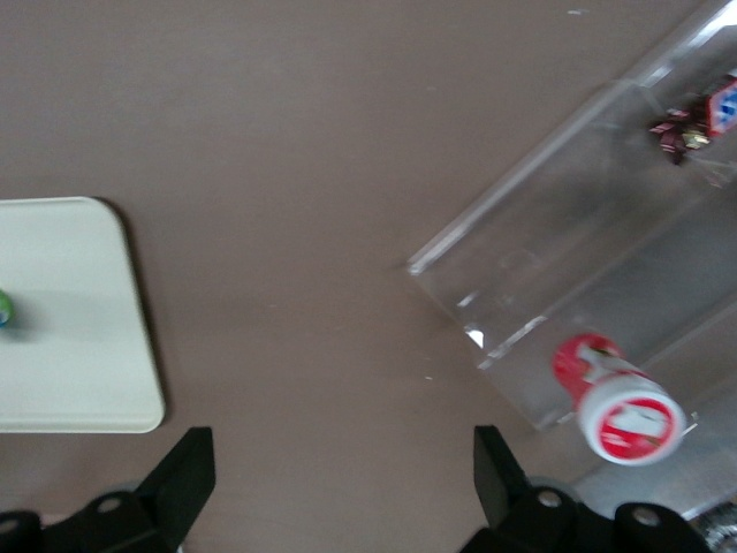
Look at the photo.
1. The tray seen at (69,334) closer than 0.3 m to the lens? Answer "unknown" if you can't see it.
nope
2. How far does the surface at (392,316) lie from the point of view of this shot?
around 0.442 m
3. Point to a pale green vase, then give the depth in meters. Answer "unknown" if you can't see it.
unknown
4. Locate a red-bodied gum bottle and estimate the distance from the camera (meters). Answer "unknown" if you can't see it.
(616,401), 0.262 m
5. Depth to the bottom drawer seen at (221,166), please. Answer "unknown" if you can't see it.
unknown
